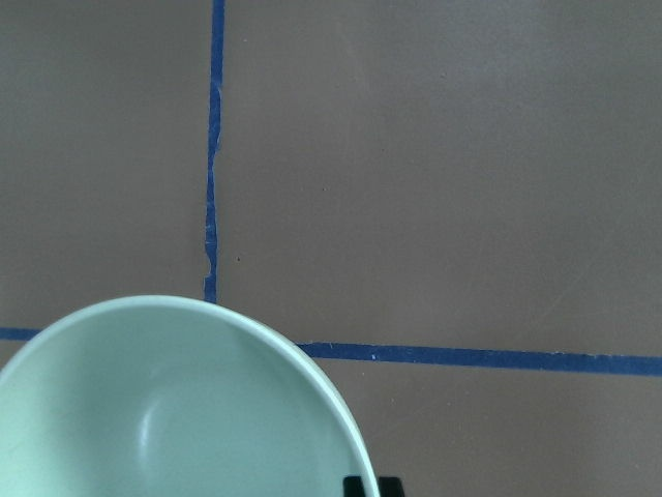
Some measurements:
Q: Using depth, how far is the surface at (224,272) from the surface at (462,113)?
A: 18.4 cm
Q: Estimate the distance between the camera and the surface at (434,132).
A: 28.8 cm
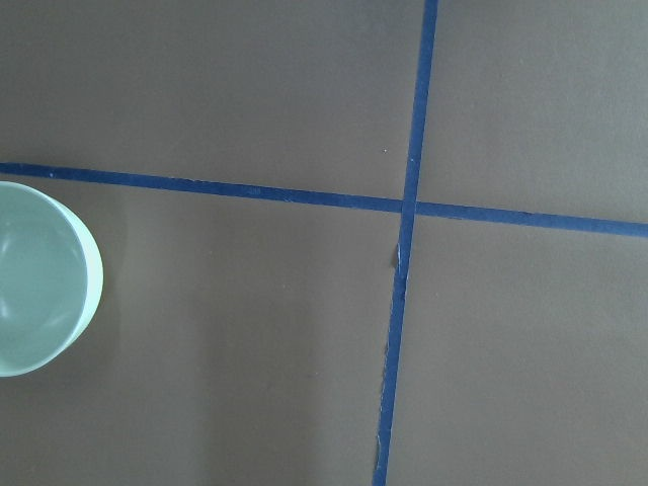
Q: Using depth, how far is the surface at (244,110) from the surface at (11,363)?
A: 25.5 cm
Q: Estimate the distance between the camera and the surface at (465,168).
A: 35.9 cm
